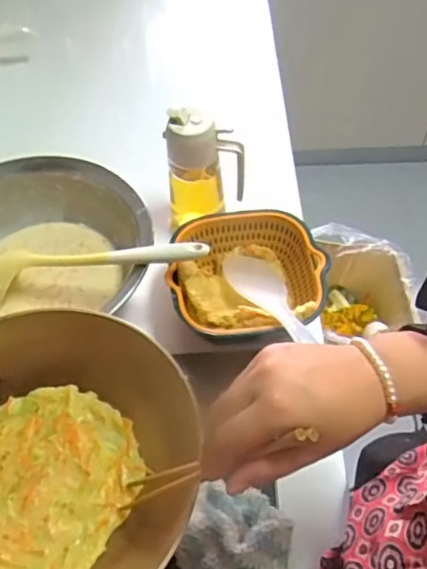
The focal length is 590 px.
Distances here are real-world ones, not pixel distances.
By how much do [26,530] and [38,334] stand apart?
172 mm

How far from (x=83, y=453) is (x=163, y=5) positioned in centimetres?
116.5

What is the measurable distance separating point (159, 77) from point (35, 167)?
81.2cm

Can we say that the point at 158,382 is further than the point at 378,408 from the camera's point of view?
Yes

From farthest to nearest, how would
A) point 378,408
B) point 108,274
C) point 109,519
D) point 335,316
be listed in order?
point 335,316 → point 108,274 → point 109,519 → point 378,408

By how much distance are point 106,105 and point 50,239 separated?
0.787 metres

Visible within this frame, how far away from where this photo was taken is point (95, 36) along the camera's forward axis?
1.347m

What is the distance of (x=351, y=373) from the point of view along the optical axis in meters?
0.385

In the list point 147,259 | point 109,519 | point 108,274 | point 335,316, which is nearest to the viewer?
point 109,519

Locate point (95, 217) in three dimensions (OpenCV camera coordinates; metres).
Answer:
(-0.159, -0.091, 0.802)

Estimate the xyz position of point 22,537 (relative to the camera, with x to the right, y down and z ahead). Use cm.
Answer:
(-16.2, 21.6, 51.4)

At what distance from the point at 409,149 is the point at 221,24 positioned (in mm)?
939

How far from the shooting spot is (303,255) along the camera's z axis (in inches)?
28.31

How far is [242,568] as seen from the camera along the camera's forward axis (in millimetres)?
546

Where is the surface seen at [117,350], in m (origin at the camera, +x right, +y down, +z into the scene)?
(-0.091, 0.062, 0.564)

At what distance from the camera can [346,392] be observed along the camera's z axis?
0.376 m

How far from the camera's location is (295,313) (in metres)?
0.646

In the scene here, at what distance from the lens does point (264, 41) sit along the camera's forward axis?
4.927 feet

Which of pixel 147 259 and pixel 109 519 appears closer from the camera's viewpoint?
pixel 109 519

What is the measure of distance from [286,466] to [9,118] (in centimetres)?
121.8

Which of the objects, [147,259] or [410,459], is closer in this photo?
[410,459]

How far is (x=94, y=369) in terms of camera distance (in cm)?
58.0

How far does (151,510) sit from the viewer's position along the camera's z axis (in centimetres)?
52.3
